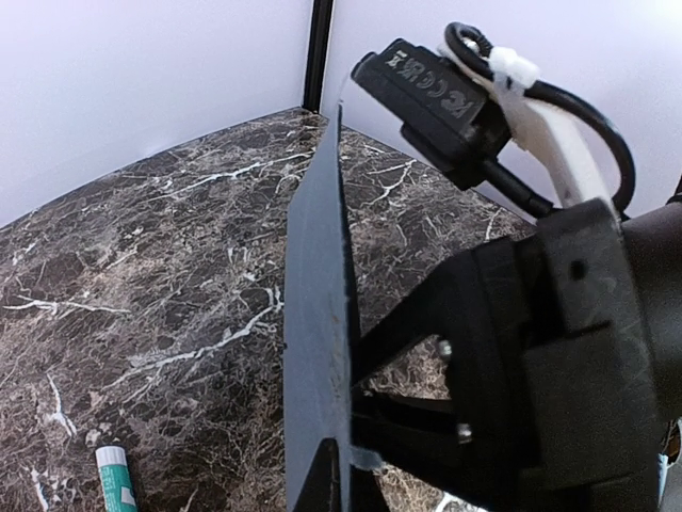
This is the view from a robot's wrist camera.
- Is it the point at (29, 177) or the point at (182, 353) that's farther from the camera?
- The point at (29, 177)
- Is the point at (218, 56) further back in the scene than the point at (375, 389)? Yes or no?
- Yes
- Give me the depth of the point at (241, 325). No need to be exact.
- Approximately 333 mm
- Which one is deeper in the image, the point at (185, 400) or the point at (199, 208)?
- The point at (199, 208)
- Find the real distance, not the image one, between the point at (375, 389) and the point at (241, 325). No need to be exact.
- Approximately 136 mm
